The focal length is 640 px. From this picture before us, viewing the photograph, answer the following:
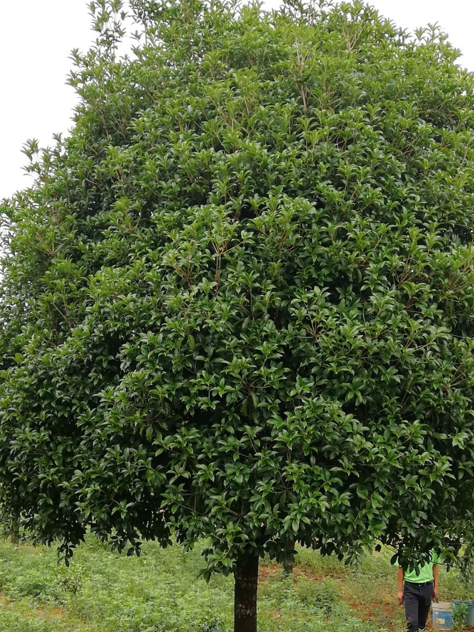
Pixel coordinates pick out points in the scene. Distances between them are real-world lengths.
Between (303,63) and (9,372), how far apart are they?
3143mm

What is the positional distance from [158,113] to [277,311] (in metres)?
1.94

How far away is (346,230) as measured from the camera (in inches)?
171

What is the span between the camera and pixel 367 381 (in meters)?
3.88

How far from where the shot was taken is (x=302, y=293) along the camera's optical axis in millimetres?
4093

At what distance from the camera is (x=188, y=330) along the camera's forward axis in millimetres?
4021

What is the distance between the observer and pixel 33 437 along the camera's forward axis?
4.36m

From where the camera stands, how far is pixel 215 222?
13.9 ft

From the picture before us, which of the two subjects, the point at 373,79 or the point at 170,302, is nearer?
the point at 170,302

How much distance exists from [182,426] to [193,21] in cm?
377

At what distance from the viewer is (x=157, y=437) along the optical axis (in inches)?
156

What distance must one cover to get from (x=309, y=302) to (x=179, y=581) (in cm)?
938

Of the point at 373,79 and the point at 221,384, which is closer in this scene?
the point at 221,384

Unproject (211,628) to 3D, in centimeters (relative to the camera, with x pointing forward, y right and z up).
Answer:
(766, -32, -391)

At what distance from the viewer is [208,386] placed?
391 centimetres

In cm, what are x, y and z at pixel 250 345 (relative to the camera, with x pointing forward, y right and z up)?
(405, 9, -19)

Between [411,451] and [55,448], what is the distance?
238 cm

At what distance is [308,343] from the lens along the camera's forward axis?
13.1 feet

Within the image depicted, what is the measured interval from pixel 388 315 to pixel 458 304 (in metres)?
0.66

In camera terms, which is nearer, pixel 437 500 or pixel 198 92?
pixel 437 500

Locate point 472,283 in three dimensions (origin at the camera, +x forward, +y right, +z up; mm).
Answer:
(4269, 1592, 217)
